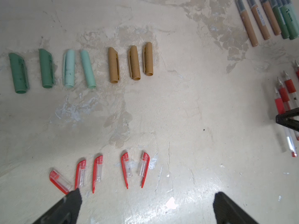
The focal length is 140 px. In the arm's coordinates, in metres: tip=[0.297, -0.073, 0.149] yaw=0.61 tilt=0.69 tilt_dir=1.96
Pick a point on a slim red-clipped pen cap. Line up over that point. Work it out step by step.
Slim red-clipped pen cap: pixel (59, 182)
Spot straight below the gripper: (130, 172)
Gap right in the picture ≈ -0.103 m
Gap up in the picture ≈ -0.011 m
Picture right, in the arm's axes = (cos(yaw), sin(yaw)) = (cos(0.61), sin(0.61)) = (0.820, 0.573)
Picture up, in the arm's axes = (-sin(yaw), cos(yaw)) = (-0.573, 0.820)
Move = gap right · picture right + gap up · picture up = -0.103 · (0.820, 0.573) + (-0.011) · (-0.573, 0.820) = (-0.078, -0.068) m
Goal = tip + move = (0.297, -0.073) + (-0.078, -0.068) = (0.219, -0.141) m
Distance to move = √((-0.078)² + (-0.068)²) = 0.103 m
Lined up before moving (within 0.02 m)? 0.103 ≥ 0.02, so no
